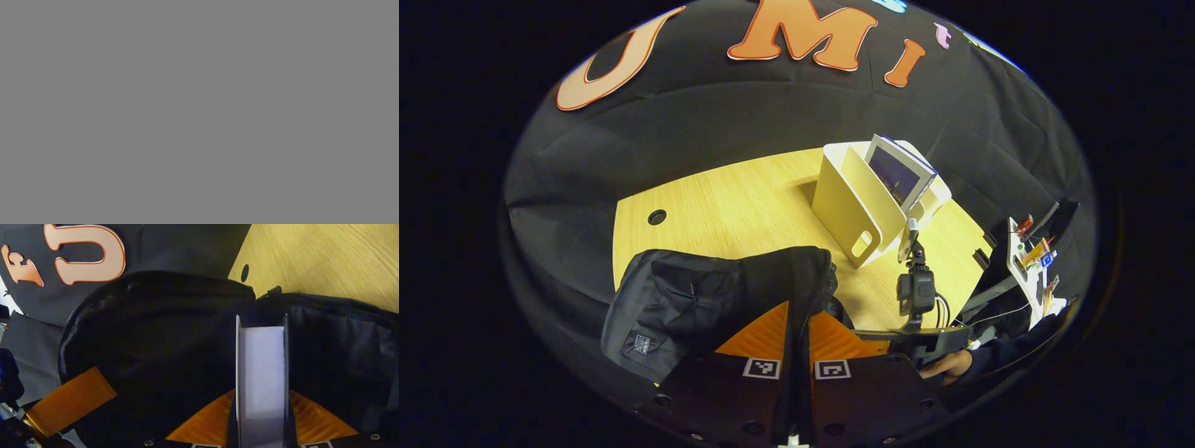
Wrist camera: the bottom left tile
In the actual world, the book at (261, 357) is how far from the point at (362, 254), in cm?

about 17.0 centimeters

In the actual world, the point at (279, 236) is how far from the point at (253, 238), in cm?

about 18.0 centimeters

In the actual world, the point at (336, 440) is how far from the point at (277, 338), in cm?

about 8.6 centimeters

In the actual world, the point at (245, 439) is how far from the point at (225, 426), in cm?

about 2.6 centimeters

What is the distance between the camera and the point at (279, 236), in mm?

about 320 millimeters

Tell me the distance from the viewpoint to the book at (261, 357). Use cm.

about 12.8 centimeters

